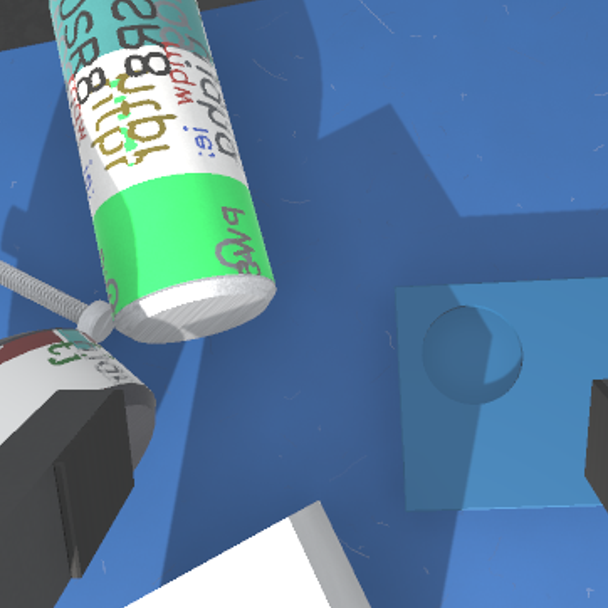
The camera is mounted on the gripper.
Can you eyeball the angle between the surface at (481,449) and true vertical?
About 90°
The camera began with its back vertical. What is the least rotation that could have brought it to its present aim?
About 74°
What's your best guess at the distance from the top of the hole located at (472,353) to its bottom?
About 0.3 cm
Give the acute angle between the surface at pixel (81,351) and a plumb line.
About 16°
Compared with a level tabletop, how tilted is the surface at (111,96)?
About 10°
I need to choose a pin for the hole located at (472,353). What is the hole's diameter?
About 3.4 cm
